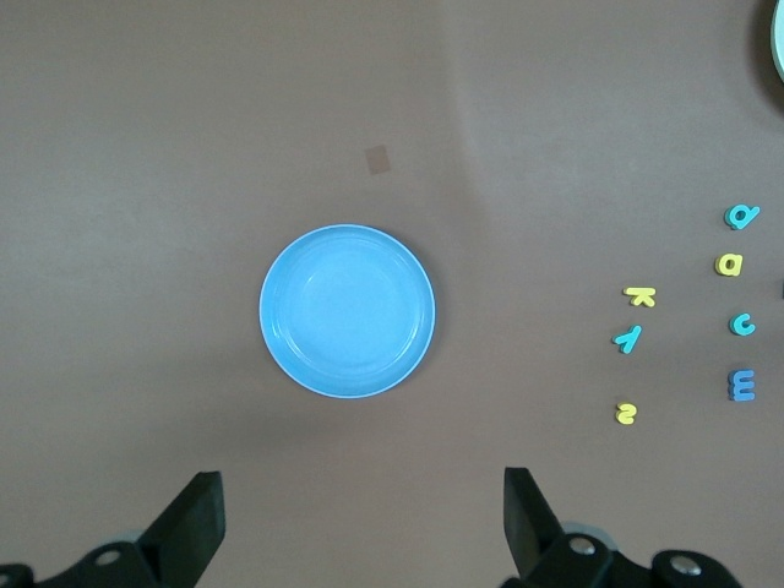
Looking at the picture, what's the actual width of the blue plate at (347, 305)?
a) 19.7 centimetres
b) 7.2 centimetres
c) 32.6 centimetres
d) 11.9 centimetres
a
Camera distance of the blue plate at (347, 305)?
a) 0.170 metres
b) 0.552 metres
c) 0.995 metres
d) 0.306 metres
b
